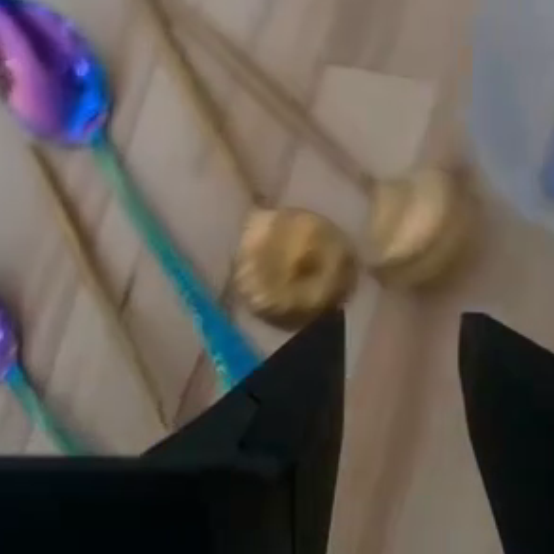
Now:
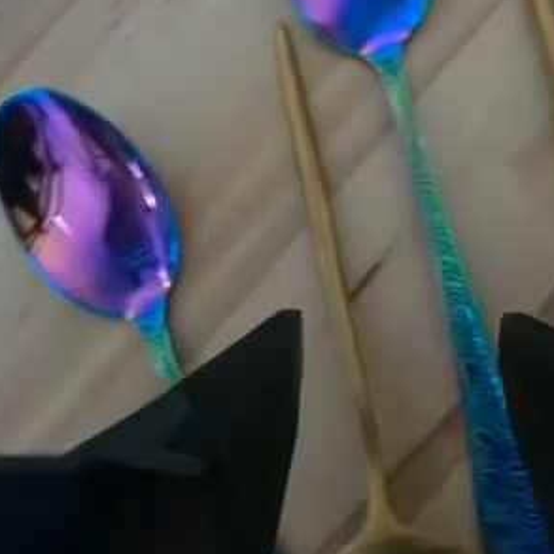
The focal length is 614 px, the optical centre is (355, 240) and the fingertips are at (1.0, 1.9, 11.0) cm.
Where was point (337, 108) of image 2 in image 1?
[79, 186]
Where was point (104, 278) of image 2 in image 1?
out of view
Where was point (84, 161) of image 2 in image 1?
out of view
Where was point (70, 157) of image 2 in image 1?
out of view
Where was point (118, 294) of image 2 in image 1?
out of view
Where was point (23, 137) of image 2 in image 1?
out of view
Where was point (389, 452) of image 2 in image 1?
[173, 394]
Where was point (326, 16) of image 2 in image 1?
[36, 128]
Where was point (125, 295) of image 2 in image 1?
out of view
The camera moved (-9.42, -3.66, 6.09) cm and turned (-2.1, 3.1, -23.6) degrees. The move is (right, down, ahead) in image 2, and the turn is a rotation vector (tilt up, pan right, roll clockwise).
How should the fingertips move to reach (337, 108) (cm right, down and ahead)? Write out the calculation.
Same point in image 1: (79, 186)
Lens distortion: small
Corrected for the turn = (79, 186) rotated by (2.1, -3.1, 23.6) degrees = (88, 46)
Disparity in x = 88 − 337 = -249 px
Pixels from centre = 88 − 355 = -267 px
Depth = (focal length × move right − pixels from centre × move ahead) / disparity = (614 × (-9.42) − (-267) × 6.09) / (-249) = (-5783.88 − (-1626.03)) / (-249) = -4157.85 / (-249) = 16.7 cm
Right of the camera = (x − centre x) × depth / focal length = (337 − 355) × 16.7 / 614 = -0.5 cm
Down from the camera = (y − centre y) × depth / focal length = (108 − 240) × 16.7 / 614 = -3.6 cm
Offset = (right, down, depth) − fingertips = (-0.5, -3.6, 16.7) − (1.0, 1.9, 11.0) = (-1.5, -5.5, 5.7) cm
Would the fingertips close on that exact spot? no
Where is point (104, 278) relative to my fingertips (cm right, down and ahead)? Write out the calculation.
Same point in image 1: out of view, so can't triangulate
Estimated depth ≈ 15.1 cm
Right of the camera = (x − centre x) × depth / focal length = (104 − 355) × 15.1 / 614 = -6.2 cm
Down from the camera = (y − centre y) × depth / focal length = (278 − 240) × 15.1 / 614 = 0.9 cm
Offset = (right, down, depth) − fingertips = (-6.2, 0.9, 15.1) − (1.0, 1.9, 11.0) = (-7.2, -1.0, 4.1) cm
Would the fingertips close on that exact spot? no
